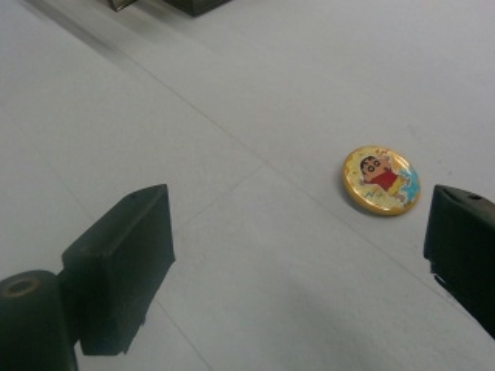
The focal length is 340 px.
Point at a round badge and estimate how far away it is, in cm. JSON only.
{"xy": [379, 175], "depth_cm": 18.5}
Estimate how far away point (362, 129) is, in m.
0.218
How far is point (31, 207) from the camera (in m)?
0.181
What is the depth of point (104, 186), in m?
0.189
